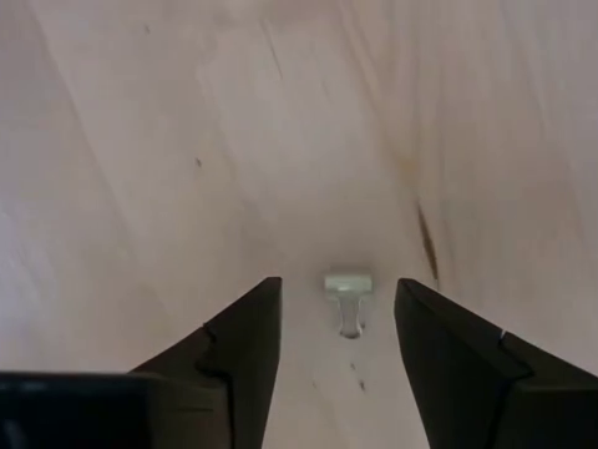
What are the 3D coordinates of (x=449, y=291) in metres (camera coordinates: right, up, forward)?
(0.048, -0.021, 0.129)

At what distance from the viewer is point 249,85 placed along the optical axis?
0.132 metres

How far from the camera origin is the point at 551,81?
0.378 ft

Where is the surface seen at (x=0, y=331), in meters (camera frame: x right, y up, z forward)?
(-0.124, -0.044, 0.166)

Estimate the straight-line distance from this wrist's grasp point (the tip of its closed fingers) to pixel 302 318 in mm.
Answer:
35

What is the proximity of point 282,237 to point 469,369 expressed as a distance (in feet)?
0.265

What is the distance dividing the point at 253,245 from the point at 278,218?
13mm

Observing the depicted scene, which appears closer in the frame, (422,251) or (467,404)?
(467,404)

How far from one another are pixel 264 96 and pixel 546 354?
10.5cm

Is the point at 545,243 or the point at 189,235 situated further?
the point at 189,235

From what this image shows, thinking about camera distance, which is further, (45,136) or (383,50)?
(45,136)

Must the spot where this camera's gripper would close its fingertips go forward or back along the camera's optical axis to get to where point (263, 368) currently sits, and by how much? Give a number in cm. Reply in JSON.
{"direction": "back", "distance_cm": 3.0}

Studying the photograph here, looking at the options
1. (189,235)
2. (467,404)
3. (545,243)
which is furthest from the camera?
(189,235)

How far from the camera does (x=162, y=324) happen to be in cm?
15.1

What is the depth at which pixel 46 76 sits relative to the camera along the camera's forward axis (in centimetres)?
14.5

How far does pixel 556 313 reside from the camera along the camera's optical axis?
0.407ft

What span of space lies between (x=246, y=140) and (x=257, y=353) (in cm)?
8.0

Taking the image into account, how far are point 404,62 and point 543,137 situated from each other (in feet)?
0.153

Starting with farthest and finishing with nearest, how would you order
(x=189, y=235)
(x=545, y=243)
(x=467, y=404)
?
1. (x=189, y=235)
2. (x=545, y=243)
3. (x=467, y=404)

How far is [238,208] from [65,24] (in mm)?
89

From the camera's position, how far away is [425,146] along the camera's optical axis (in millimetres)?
124

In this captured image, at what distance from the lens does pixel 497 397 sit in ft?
0.193

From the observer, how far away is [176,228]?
144mm

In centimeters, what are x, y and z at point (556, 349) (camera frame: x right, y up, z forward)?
(8.1, -4.0, 12.6)

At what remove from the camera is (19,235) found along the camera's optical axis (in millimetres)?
158

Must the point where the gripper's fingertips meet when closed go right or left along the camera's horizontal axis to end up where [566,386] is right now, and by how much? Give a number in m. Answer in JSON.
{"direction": "right", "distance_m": 0.026}

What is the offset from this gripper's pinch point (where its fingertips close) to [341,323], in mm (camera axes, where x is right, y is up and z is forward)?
(4, -14, 29)
